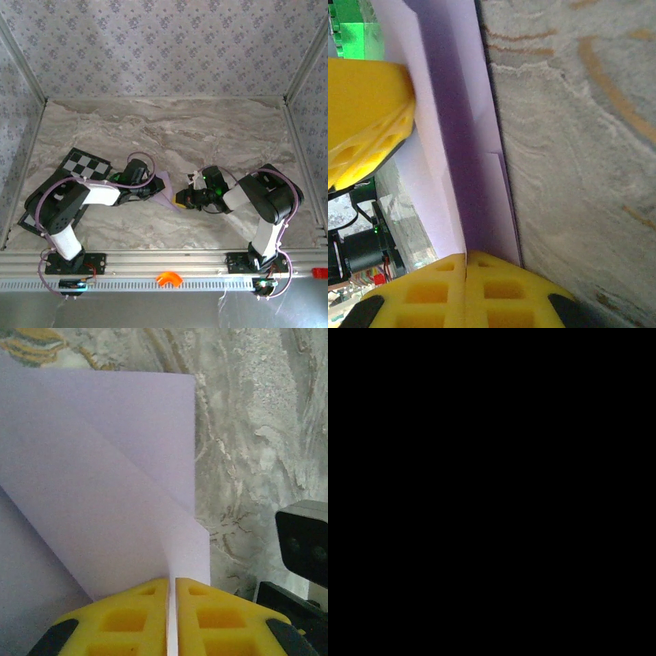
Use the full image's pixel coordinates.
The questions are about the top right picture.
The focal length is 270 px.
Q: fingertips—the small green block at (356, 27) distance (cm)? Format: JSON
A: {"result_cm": 22.6}
